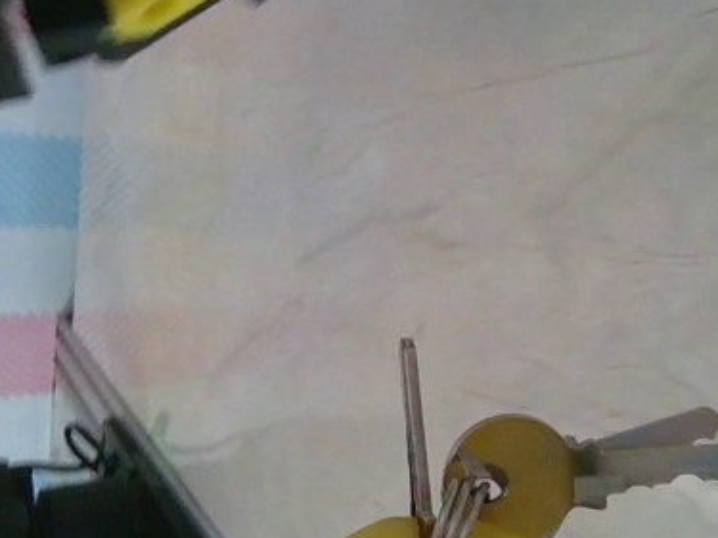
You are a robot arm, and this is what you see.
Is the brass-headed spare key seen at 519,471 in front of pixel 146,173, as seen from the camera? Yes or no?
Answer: Yes
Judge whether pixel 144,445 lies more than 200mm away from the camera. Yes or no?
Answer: Yes
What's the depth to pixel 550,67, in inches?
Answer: In camera coordinates, pixel 550,67 has a depth of 8.4in.
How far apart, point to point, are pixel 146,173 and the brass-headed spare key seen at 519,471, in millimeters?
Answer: Measured point to point, pixel 146,173 and the brass-headed spare key seen at 519,471 are 476mm apart.
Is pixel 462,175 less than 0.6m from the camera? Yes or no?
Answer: Yes
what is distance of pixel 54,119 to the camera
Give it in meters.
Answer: The range from the camera to pixel 54,119 is 0.728m.
